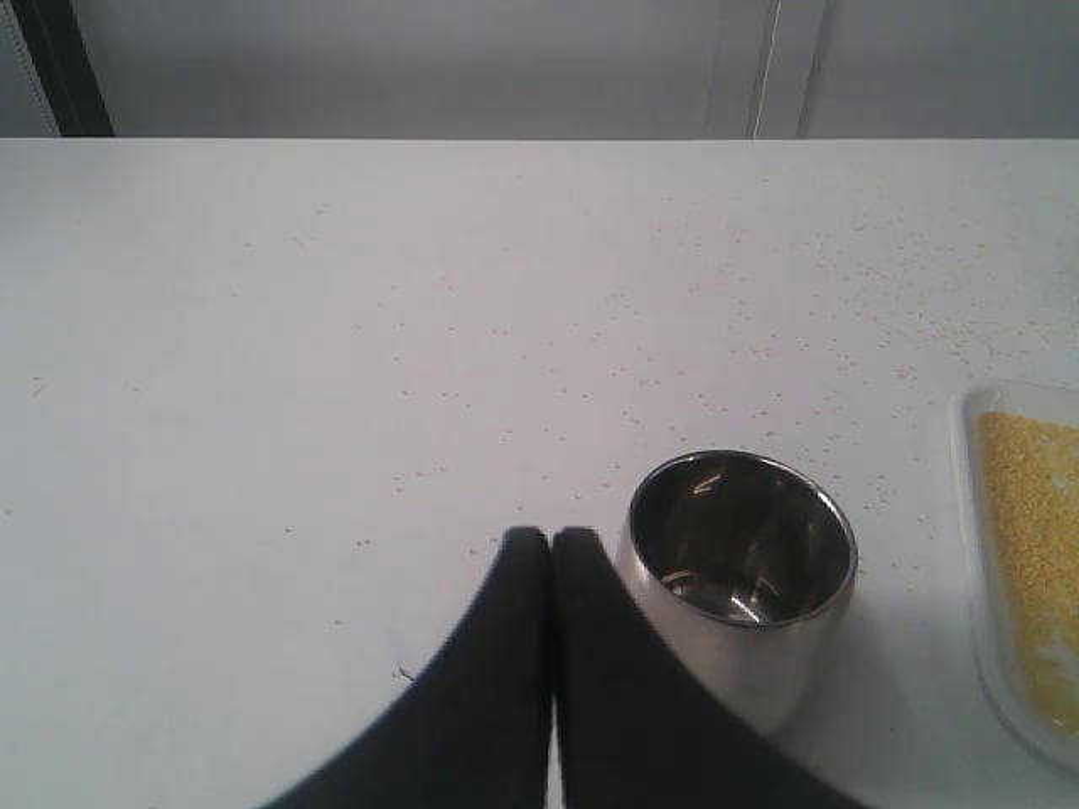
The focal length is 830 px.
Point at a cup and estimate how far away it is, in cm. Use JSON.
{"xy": [740, 565], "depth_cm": 29.1}
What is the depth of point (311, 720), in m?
0.271
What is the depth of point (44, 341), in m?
0.433
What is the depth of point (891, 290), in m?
0.485
